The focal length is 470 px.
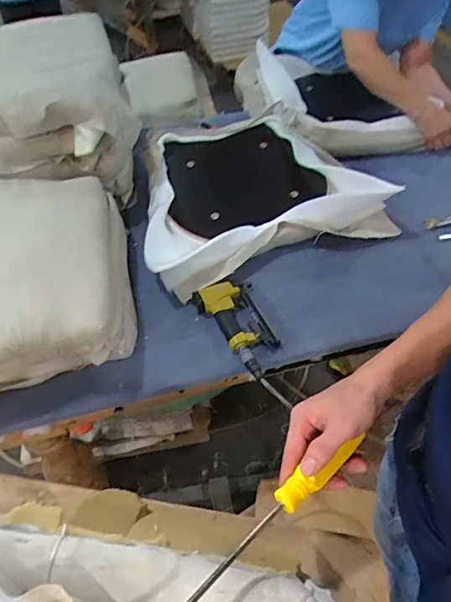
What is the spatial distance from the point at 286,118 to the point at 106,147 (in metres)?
0.556

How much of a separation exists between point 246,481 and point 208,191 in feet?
2.993

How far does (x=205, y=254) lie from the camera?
3.478 ft

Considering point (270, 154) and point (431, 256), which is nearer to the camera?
point (431, 256)

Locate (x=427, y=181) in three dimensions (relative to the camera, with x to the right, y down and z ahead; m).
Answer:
(0.592, -0.350, 1.377)

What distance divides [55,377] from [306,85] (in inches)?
48.94

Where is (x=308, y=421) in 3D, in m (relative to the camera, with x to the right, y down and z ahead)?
(0.084, 0.121, 0.471)

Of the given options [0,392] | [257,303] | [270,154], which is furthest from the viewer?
[270,154]

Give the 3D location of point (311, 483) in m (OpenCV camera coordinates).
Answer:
(0.080, 0.170, 0.440)

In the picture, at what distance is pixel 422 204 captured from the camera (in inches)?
53.53

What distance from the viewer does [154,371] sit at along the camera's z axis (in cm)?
98.1

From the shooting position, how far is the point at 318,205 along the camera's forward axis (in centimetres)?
117.5

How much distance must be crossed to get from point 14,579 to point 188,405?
1.163 m

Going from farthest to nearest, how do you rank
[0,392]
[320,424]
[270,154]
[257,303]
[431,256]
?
[270,154], [431,256], [257,303], [0,392], [320,424]

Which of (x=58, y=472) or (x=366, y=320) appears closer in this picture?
(x=366, y=320)

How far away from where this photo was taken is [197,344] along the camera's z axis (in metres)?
1.020

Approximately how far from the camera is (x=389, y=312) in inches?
45.13

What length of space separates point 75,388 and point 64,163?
57.1 cm

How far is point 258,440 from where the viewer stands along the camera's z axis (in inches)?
66.55

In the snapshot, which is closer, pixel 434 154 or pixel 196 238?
pixel 196 238

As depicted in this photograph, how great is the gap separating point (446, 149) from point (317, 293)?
0.681m

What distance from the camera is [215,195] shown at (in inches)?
50.31

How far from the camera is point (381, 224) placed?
1204 mm
